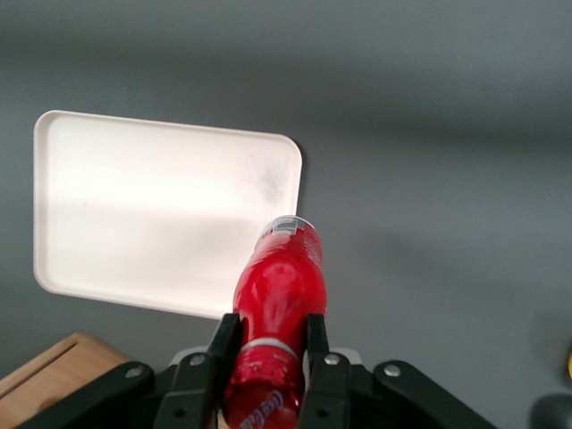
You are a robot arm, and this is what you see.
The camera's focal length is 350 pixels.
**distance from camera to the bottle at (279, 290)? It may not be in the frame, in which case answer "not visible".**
approximately 158 mm

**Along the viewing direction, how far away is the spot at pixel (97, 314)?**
approximately 531 mm

